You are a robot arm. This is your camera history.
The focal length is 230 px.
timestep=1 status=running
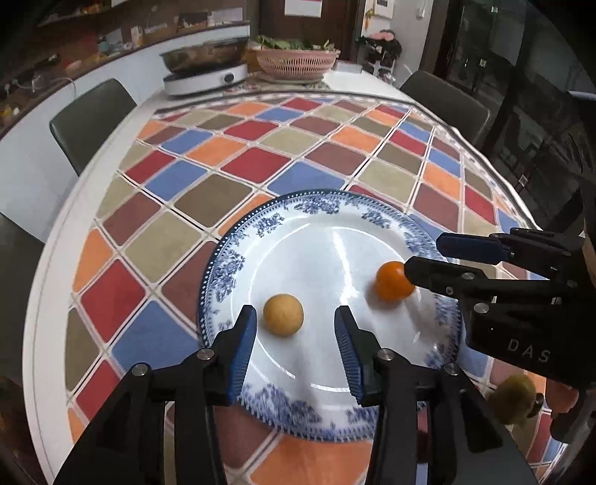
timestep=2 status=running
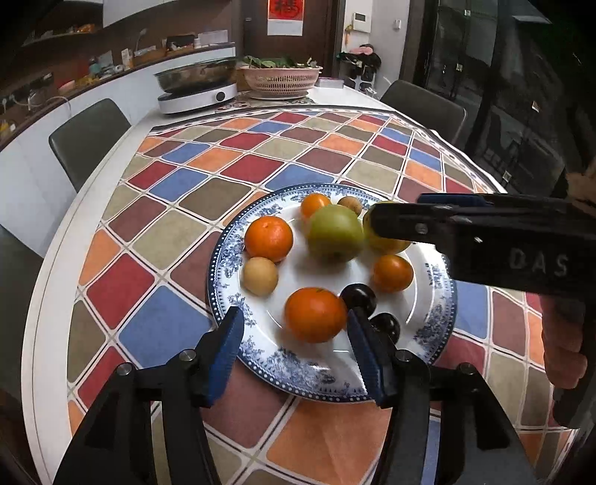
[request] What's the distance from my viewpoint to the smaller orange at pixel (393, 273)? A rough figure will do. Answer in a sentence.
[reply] The camera sees the smaller orange at pixel (393, 273) at a depth of 164 mm.
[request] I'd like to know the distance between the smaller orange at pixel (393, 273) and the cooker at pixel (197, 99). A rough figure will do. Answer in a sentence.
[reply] The real-world distance between the smaller orange at pixel (393, 273) and the cooker at pixel (197, 99) is approximately 612 mm.
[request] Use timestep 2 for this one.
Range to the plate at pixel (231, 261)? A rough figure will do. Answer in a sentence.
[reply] The distance between the lens and the plate at pixel (231, 261) is 185 mm.
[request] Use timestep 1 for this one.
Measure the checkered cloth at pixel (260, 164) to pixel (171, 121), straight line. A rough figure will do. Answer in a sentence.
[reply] The real-world distance between the checkered cloth at pixel (260, 164) and pixel (171, 121) is approximately 281 mm.
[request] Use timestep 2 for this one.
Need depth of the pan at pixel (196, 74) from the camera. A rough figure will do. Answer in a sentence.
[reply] The image puts the pan at pixel (196, 74) at a depth of 419 mm.
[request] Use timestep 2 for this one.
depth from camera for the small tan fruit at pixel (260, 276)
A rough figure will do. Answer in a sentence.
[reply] By my estimate, the small tan fruit at pixel (260, 276) is 162 mm from the camera.
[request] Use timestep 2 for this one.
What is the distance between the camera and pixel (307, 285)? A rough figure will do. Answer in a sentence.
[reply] The distance between the lens and pixel (307, 285) is 181 mm.
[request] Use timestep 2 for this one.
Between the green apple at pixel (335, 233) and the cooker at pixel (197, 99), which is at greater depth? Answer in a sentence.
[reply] Comparing the cooker at pixel (197, 99) and the green apple at pixel (335, 233), the more distant object is the cooker.
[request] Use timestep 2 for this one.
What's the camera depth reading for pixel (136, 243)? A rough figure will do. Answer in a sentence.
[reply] Looking through the camera, pixel (136, 243) is about 207 mm away.
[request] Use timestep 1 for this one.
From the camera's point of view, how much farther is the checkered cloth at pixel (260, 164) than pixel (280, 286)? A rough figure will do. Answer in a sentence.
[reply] The depth gap between pixel (280, 286) and the farther checkered cloth at pixel (260, 164) is 93 mm.
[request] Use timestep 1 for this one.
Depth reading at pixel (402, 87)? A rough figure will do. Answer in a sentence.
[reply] The camera is separated from pixel (402, 87) by 602 mm.
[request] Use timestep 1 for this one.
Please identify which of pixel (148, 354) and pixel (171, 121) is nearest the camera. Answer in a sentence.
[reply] In the comparison between pixel (148, 354) and pixel (171, 121), the closer to the camera is pixel (148, 354).
